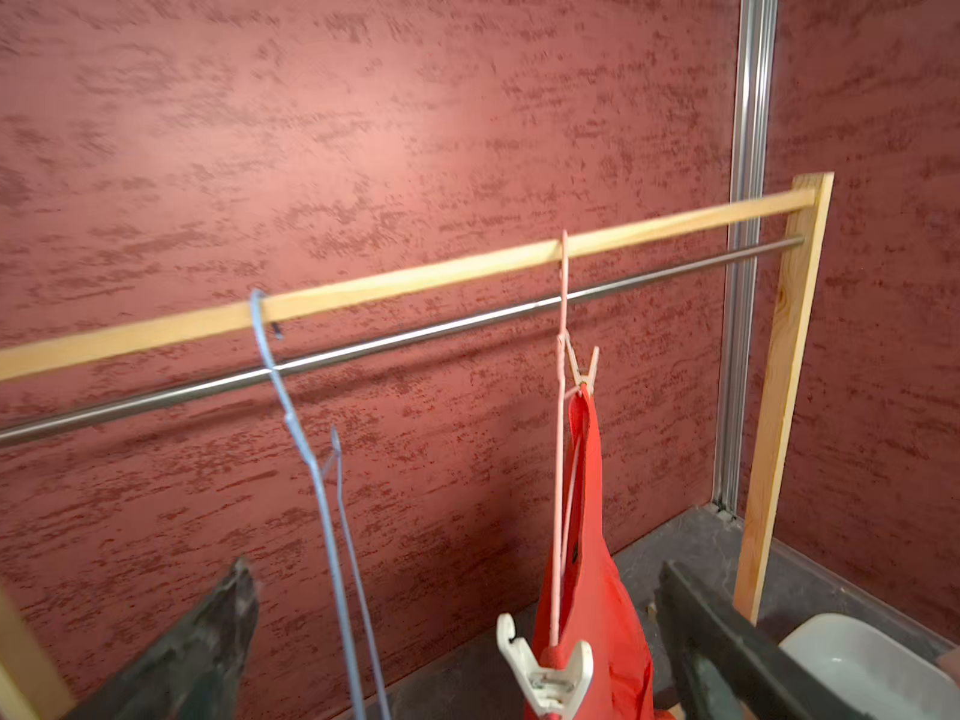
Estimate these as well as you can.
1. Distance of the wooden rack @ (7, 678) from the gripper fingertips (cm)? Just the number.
28.6
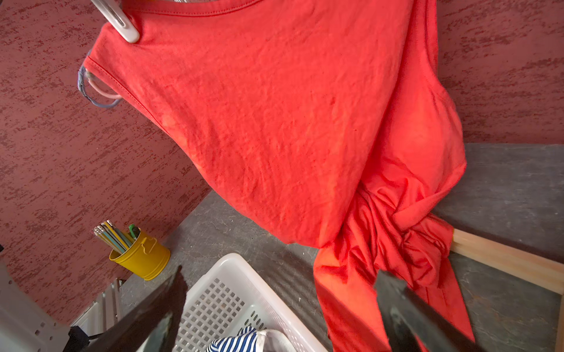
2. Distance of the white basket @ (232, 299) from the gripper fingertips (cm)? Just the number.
32.4
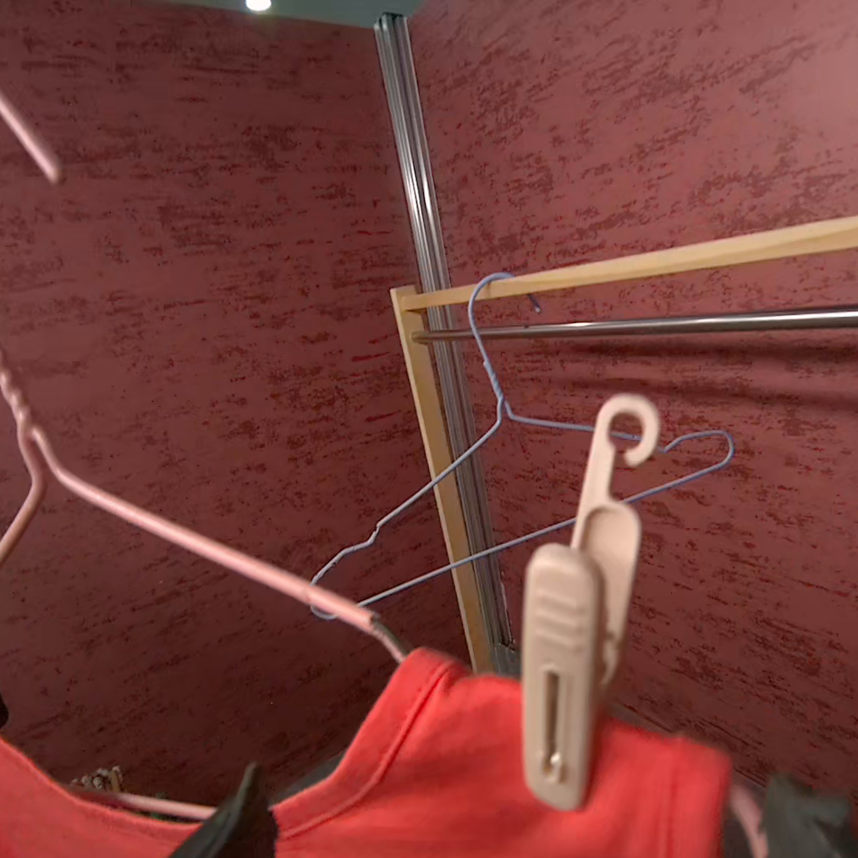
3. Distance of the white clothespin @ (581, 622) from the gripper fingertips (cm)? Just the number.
3.3
